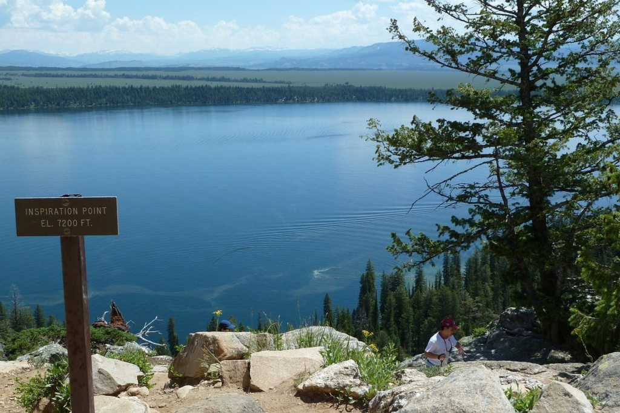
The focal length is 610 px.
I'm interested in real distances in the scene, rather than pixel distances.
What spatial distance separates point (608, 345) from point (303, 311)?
2562 centimetres

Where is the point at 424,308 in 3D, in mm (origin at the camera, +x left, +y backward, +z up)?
(-6882, -36812, -6133)

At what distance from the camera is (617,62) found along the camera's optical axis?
1127 cm

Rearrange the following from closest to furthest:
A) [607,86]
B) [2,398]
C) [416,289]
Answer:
1. [2,398]
2. [607,86]
3. [416,289]

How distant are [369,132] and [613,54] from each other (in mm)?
64255

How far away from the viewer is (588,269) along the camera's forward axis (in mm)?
5312

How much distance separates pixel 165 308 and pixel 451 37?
82.4 ft

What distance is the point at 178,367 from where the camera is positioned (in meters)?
6.03

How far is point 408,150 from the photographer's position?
1073cm

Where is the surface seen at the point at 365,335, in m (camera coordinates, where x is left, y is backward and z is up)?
(-0.53, -5.82, -1.23)

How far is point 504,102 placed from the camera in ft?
34.0

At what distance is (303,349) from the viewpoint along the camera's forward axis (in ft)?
18.8

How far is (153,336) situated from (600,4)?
1060 inches

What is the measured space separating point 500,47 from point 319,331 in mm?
6832

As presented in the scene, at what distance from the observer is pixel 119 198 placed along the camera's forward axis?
148ft

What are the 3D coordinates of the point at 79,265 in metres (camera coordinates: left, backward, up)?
(1.50, -3.98, -0.38)

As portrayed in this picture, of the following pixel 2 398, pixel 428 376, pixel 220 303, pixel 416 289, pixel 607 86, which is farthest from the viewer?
pixel 416 289

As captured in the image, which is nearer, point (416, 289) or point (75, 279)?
point (75, 279)

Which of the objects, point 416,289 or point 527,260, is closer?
point 527,260

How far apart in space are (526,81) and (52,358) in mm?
8716

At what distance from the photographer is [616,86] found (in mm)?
10367

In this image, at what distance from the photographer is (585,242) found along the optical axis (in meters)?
9.92

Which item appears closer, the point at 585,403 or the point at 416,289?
the point at 585,403
